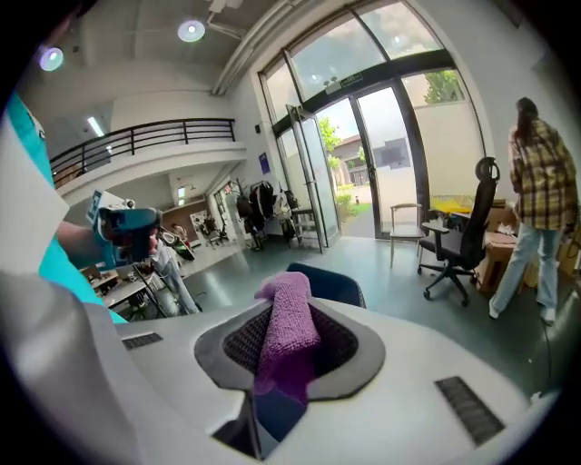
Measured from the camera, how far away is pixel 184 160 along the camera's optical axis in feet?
7.847

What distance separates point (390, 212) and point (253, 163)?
3.258 meters

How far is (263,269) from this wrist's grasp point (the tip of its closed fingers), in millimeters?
2405

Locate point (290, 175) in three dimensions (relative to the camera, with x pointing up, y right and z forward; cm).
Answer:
(128.4, -1.9, 306.4)

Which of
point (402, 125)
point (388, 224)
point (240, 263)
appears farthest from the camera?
point (240, 263)

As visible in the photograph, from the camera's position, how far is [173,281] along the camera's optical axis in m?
1.255

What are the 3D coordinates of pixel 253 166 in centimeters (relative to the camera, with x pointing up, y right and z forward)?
(168.3, -99.7, 333.6)

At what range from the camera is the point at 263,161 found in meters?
3.006

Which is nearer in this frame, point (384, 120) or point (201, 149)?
point (384, 120)

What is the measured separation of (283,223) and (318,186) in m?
1.129

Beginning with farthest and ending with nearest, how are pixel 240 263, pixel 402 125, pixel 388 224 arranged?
pixel 240 263 → pixel 388 224 → pixel 402 125

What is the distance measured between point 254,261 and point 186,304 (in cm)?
163.2

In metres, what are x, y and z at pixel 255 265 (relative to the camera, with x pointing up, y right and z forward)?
(-0.690, -0.717, 2.622)

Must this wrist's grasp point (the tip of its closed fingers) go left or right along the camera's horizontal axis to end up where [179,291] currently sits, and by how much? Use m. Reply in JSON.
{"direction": "left", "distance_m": 1.321}

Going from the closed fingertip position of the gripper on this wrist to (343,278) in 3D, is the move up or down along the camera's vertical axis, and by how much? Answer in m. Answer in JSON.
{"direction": "down", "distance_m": 0.097}

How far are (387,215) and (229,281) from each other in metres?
2.945

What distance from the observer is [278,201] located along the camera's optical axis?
278.0 cm

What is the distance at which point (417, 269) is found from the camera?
123.6 centimetres

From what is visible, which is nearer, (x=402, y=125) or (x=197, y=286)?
(x=402, y=125)

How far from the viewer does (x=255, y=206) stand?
3.077 m

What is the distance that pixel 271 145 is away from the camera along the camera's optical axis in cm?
280.9

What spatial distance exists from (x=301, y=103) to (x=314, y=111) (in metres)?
0.365

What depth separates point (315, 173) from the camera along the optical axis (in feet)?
7.053

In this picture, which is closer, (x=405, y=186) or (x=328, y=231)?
(x=405, y=186)

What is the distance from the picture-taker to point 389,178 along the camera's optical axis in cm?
176.8

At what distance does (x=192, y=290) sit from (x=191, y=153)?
2.918 meters

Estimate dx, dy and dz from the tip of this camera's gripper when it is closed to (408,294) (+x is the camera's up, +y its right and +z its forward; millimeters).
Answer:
(-546, 1096, 881)
